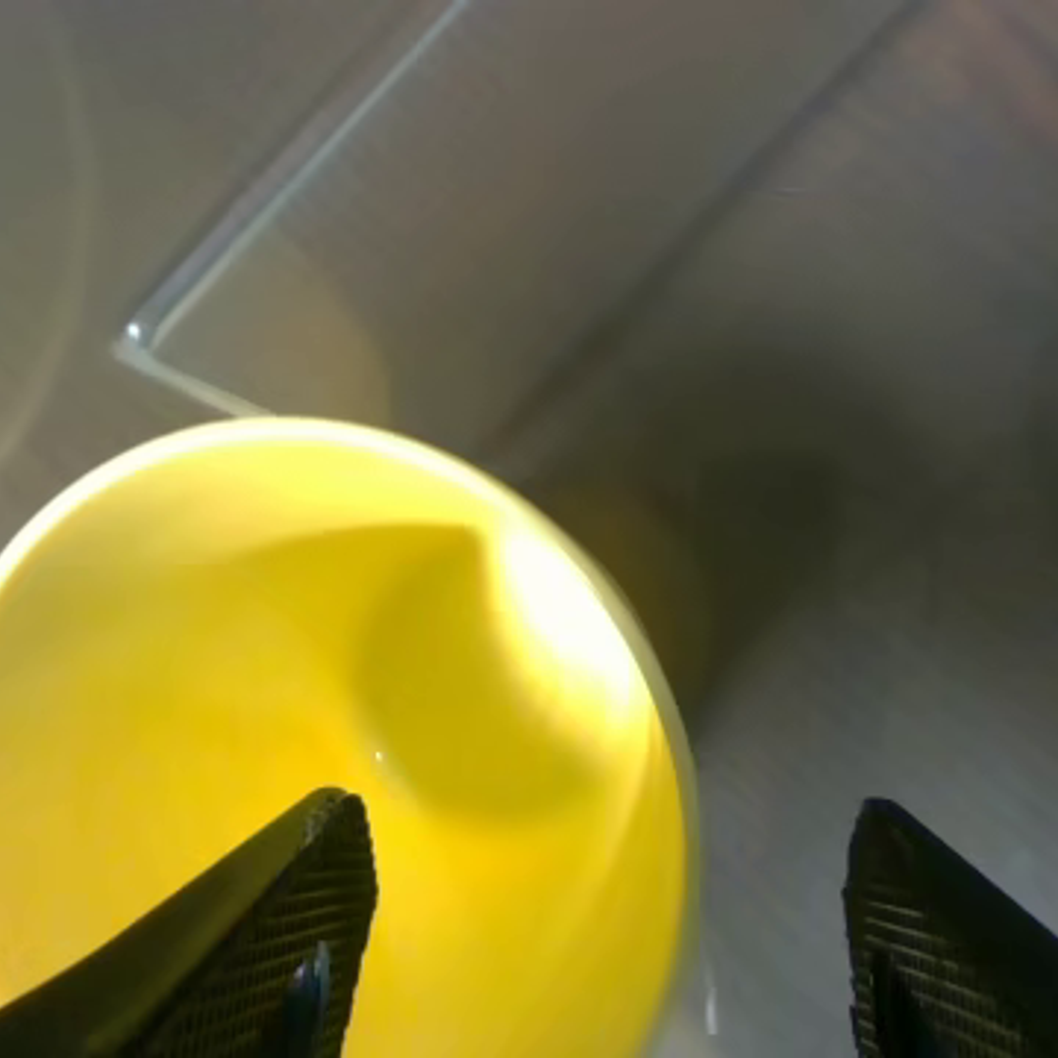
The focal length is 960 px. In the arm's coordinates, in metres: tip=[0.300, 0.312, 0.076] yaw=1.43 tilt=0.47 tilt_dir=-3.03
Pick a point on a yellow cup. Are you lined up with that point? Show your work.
Yellow cup: at (342, 636)
Spot straight below the gripper: (654, 727)
Offset right in the image ≈ -0.048 m
Offset up in the image ≈ 0.018 m
Image right, in the arm's axes = (cos(yaw), sin(yaw)) = (cos(1.43), sin(1.43)) = (0.140, 0.990)
Image up, in the arm's axes = (-sin(yaw), cos(yaw)) = (-0.990, 0.140)
Move = offset right × image right + offset up × image up = -0.048 × (0.140, 0.990) + 0.018 × (-0.990, 0.140) = (-0.025, -0.045) m
New position = tip + move = (0.300, 0.312) + (-0.025, -0.045) = (0.275, 0.267) m
Length of the move = √((-0.025)² + (-0.045)²) = 0.051 m
Lined up (within 0.02 m)? 0.051 ≥ 0.02, so no
